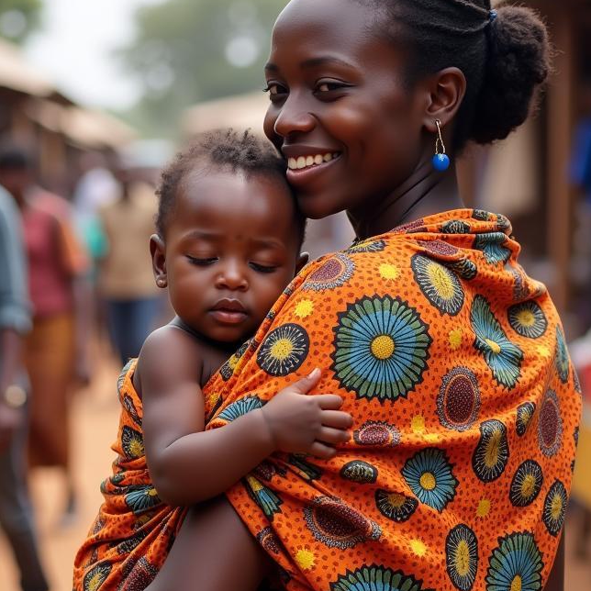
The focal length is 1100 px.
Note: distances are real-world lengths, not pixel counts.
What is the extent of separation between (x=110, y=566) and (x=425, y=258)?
0.58m

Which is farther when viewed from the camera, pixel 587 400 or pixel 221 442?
pixel 587 400

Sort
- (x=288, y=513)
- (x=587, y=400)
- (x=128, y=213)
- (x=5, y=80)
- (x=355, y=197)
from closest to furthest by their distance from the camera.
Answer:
(x=288, y=513) → (x=355, y=197) → (x=587, y=400) → (x=128, y=213) → (x=5, y=80)

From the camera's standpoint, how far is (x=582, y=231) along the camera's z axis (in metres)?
10.7

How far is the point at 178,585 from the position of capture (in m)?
1.26

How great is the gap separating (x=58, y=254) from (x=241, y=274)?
5.04 meters

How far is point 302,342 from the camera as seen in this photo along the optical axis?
4.18 ft

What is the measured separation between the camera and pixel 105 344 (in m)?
15.5

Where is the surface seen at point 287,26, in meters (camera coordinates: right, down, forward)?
(-0.01, -0.36, 1.47)

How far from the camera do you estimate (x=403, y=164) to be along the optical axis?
1.49 m

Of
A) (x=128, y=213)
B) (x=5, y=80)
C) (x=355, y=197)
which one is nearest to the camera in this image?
(x=355, y=197)

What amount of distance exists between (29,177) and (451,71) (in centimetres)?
518

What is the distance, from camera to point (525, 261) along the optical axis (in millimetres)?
10257

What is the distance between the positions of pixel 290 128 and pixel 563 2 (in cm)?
624

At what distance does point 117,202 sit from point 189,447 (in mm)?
7853

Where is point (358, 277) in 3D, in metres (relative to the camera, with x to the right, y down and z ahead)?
(0.07, -0.02, 1.29)

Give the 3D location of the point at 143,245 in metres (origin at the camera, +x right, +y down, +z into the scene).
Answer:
(-1.21, -0.40, 8.78)

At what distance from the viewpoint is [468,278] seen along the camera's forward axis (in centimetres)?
138

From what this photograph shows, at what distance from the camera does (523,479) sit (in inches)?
55.7

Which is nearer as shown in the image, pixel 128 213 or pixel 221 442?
pixel 221 442

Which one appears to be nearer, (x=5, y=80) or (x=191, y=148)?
(x=191, y=148)

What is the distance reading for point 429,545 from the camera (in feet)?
4.24

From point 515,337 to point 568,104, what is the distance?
621 centimetres
